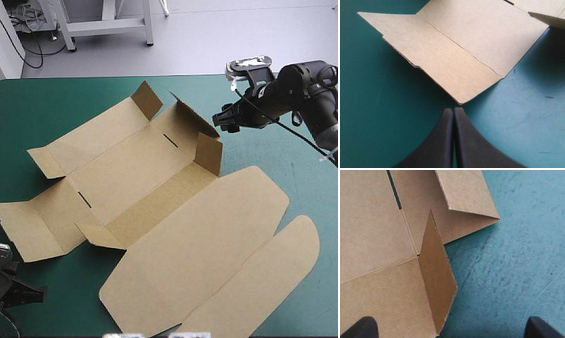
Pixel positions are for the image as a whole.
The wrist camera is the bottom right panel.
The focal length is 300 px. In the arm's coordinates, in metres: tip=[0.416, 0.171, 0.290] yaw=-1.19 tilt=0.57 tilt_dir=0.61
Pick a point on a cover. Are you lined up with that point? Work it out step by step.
Cover: at (465, 181)
Spot straight below the gripper: (472, 325)
Offset right in the picture ≈ -0.002 m
Offset up in the picture ≈ 0.134 m
Picture right, in the arm's axes = (cos(yaw), sin(yaw)) = (cos(-1.19), sin(-1.19)) = (0.372, -0.928)
Picture up, in the arm's axes = (-sin(yaw), cos(yaw)) = (0.928, 0.372)
Move = offset right × picture right + offset up × picture up = -0.002 × (0.372, -0.928) + 0.134 × (0.928, 0.372) = (0.124, 0.052) m
Goal = tip + move = (0.416, 0.171) + (0.124, 0.052) = (0.540, 0.223) m
Length of the move = √(0.124² + 0.052²) = 0.134 m
Lined up (within 0.02 m)? 0.134 ≥ 0.02, so no
